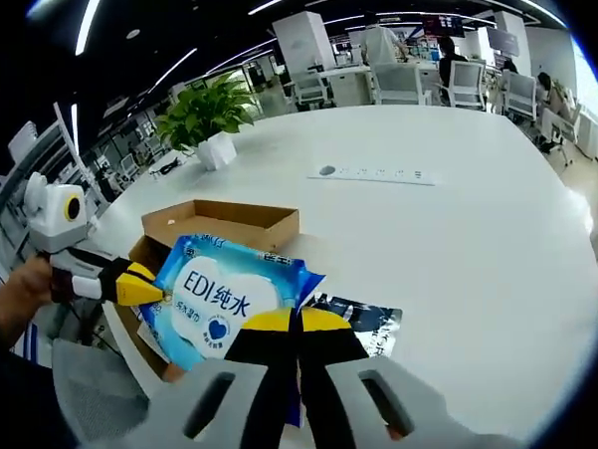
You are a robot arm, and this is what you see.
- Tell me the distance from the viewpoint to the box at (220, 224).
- I'd estimate 415 millimetres.
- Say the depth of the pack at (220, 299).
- 142 millimetres or so.
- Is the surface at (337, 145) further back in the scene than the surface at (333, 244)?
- Yes.
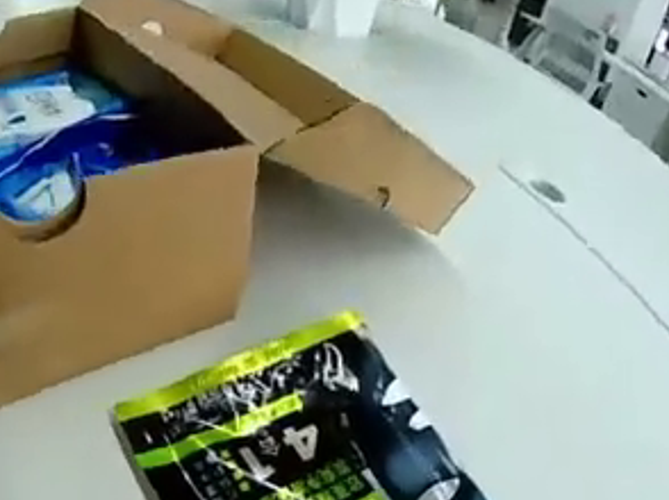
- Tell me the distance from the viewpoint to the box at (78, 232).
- I'd estimate 137 millimetres.
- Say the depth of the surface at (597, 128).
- 734 millimetres or so.
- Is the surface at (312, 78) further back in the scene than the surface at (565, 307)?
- Yes.
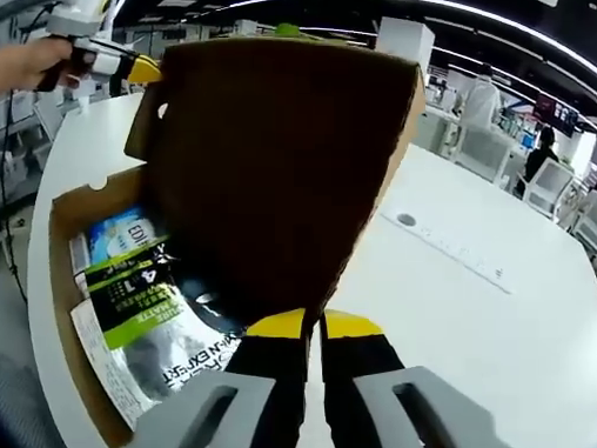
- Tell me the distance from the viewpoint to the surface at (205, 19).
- I'd estimate 4727 millimetres.
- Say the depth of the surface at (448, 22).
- 3000 millimetres or so.
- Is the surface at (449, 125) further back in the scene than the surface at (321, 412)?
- Yes.
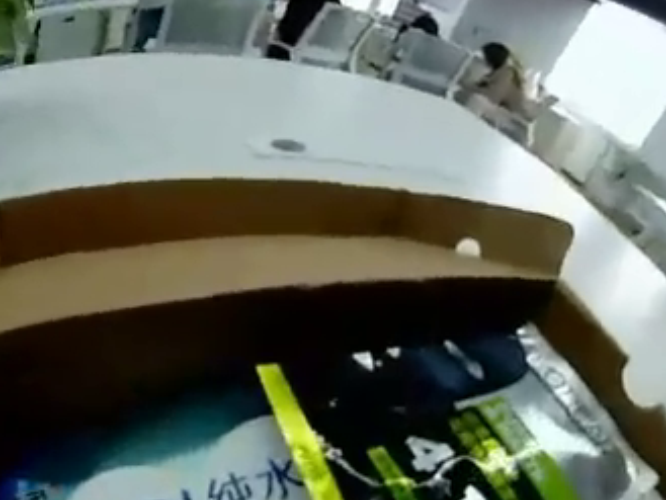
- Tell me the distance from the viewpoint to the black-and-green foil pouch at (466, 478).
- I'd estimate 125 millimetres.
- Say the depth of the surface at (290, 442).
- 125 millimetres or so.
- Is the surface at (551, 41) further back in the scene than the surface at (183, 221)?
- Yes.
